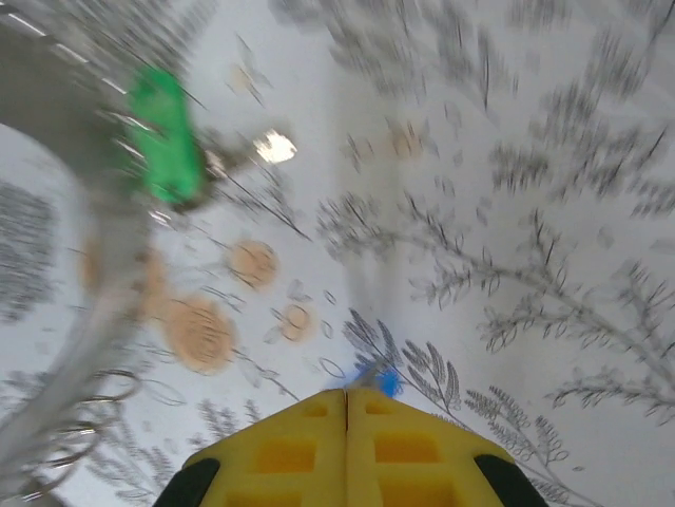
Question: Sliding the blue tag at (388, 381) away from the green tag at (168, 147)? Push it right or left, as the camera sees it?
Answer: right

Question: For someone facing the camera, would it be right to tell them the blue tag at (388, 381) is on their right compared to the green tag at (168, 147)?
Answer: no

Question: Once the picture is rotated 180 degrees, which would have the larger top-origin y pixel value, the blue tag at (388, 381) or the green tag at (168, 147)?
Answer: the green tag

